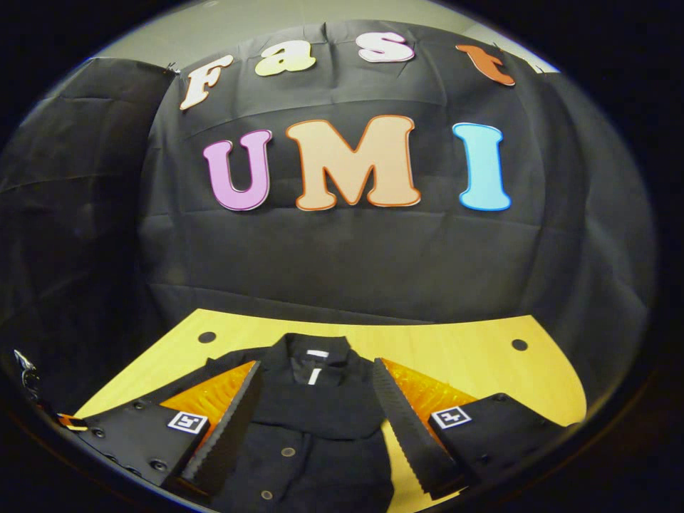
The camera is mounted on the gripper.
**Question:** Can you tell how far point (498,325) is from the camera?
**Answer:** 0.53 m

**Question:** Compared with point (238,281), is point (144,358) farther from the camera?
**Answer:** no

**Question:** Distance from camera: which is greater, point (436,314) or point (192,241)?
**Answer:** point (192,241)

